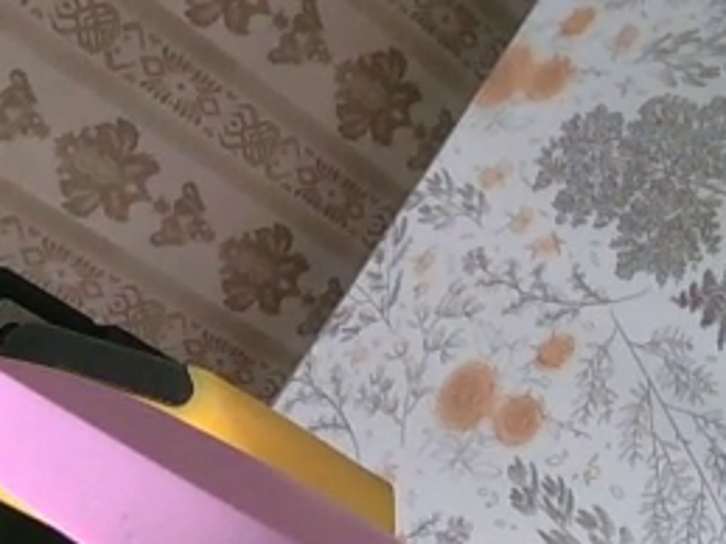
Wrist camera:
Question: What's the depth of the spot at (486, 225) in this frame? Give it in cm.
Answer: 65.4 cm

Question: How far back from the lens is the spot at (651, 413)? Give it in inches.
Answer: 20.2 in

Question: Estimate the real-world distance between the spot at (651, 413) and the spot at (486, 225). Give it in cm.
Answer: 17.7 cm

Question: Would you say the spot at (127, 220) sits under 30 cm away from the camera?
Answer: nope

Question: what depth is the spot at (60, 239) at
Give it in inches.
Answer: 27.1 in

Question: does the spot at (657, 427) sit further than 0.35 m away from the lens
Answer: yep

